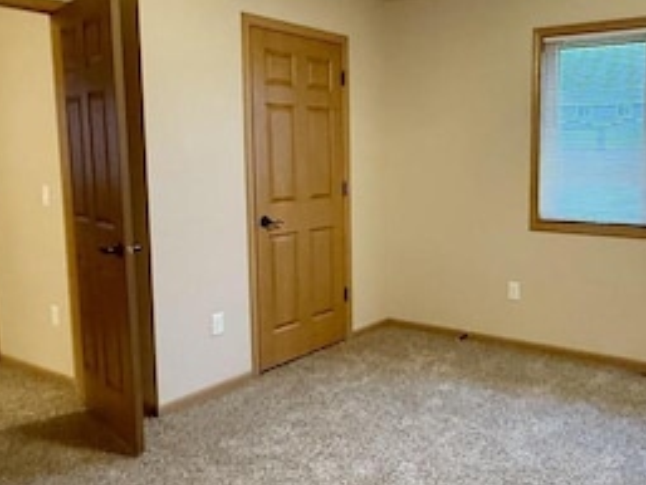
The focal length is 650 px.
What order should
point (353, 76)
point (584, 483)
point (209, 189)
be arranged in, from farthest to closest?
1. point (353, 76)
2. point (209, 189)
3. point (584, 483)

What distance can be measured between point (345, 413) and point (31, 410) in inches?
66.6

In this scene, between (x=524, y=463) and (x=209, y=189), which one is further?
(x=209, y=189)

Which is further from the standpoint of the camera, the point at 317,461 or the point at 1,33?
the point at 1,33

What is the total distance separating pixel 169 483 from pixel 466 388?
167cm

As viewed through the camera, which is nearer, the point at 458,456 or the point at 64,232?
the point at 458,456

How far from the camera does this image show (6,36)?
403cm

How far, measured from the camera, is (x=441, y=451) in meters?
2.93

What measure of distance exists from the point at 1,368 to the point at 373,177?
2.72 metres

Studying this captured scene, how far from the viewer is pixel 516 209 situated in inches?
166

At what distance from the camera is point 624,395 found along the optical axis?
3.40m

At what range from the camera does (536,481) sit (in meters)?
2.62

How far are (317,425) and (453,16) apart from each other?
9.37 ft

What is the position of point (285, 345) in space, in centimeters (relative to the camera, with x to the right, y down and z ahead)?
(-19, 65, 421)

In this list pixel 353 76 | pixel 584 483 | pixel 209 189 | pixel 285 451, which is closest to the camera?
pixel 584 483

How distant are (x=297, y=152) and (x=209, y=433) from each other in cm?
180

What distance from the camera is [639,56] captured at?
3587mm

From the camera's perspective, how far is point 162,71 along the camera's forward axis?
3410 mm

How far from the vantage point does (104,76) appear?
310cm

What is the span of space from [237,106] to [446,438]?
2.14 metres

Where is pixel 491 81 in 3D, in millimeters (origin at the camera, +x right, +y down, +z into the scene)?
(1165, -1086, 4222)

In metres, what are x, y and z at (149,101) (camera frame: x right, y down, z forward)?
(-0.81, -0.70, 3.37)

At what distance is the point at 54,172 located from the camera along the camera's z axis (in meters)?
3.93
